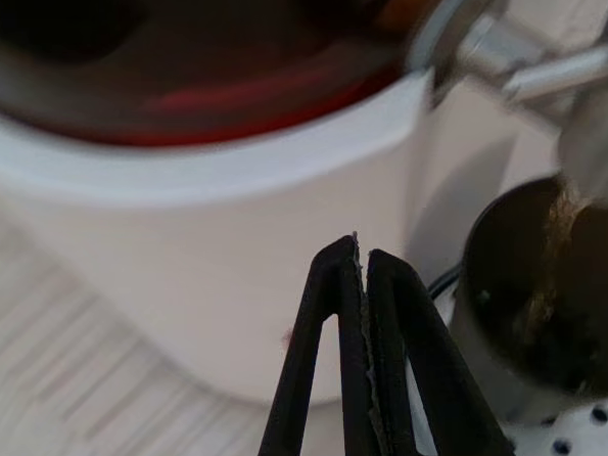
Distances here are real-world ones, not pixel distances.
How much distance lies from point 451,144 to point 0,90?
14.0 centimetres

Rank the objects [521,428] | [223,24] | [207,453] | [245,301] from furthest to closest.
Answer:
[207,453], [521,428], [245,301], [223,24]

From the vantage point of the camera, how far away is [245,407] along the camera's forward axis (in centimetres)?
36.3

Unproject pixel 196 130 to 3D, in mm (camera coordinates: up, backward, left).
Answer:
(22, -156, 25)

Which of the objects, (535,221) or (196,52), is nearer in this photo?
(196,52)

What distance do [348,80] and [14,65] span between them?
7.3 centimetres

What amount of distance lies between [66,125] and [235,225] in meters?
0.046

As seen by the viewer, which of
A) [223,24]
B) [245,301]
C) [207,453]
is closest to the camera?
[223,24]

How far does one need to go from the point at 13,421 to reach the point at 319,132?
31.0 cm

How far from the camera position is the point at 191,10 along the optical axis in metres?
0.135

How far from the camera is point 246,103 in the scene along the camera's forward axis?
0.153 meters

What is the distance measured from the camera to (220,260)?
7.27 inches

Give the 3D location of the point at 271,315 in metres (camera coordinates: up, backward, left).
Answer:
(-0.030, -0.227, 0.011)

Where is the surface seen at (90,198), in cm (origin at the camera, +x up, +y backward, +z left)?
(0.6, -15.5, 5.0)

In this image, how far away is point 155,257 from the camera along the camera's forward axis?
0.610ft

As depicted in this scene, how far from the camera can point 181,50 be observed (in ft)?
0.463

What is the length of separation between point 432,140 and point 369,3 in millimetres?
59

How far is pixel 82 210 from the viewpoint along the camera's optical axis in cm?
16.7

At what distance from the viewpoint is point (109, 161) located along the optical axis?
0.155 m

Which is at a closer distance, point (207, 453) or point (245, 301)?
point (245, 301)

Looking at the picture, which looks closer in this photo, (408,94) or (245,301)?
(408,94)

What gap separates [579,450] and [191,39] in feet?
0.811

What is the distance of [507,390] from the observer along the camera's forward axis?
0.716 ft
